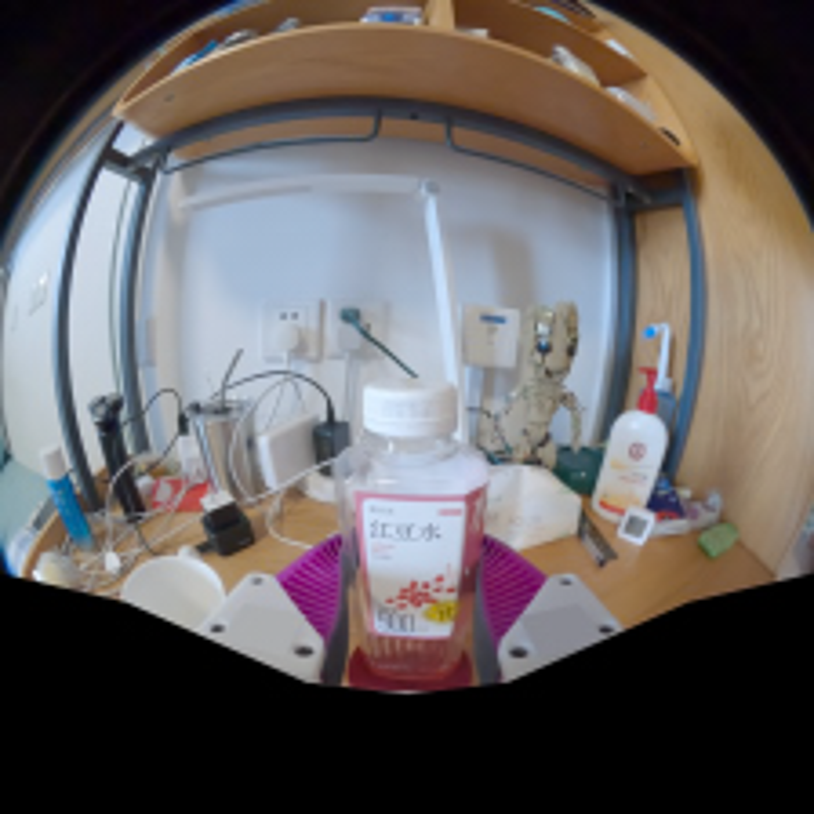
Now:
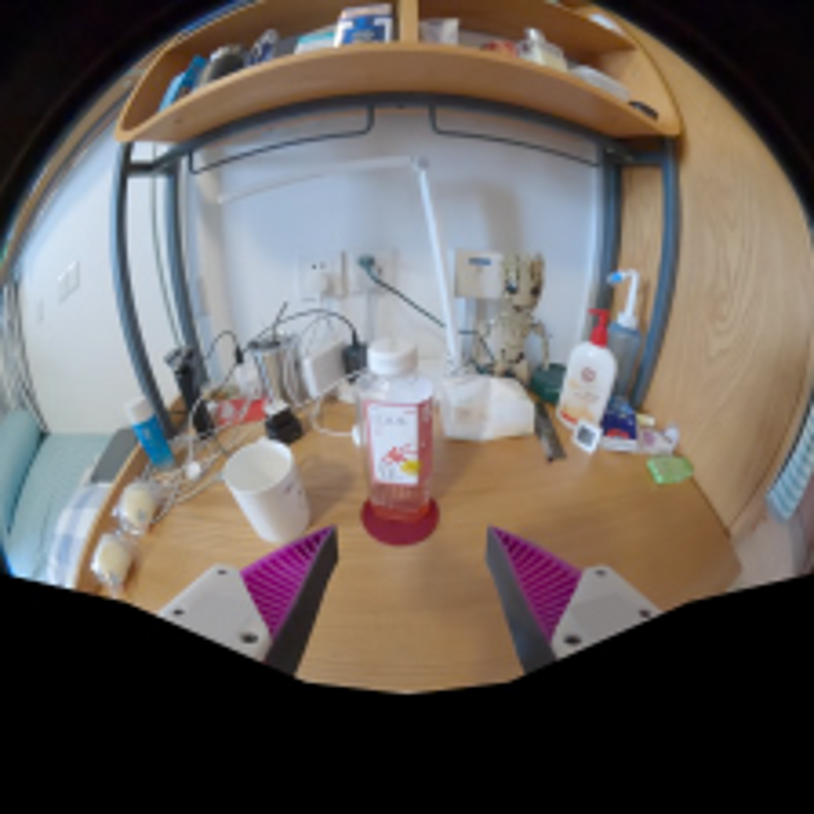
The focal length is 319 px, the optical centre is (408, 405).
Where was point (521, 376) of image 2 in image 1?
[548, 462]
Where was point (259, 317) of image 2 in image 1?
[209, 377]
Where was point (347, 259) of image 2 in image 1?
[325, 311]
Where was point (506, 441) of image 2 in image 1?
[541, 549]
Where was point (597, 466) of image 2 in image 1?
[648, 559]
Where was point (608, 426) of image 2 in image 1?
[657, 509]
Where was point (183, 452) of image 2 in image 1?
[103, 534]
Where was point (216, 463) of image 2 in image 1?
[138, 560]
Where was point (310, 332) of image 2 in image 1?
[272, 400]
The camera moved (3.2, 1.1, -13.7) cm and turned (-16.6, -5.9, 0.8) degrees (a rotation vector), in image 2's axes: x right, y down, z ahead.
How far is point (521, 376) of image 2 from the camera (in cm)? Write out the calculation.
Match in image 1: (548, 462)
Lens distortion: too large to triangulate
Depth by eye ≈ 49.7 cm
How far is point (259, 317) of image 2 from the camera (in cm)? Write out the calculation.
Match in image 1: (209, 377)
Lens distortion: too large to triangulate
Depth by eye ≈ 54.4 cm
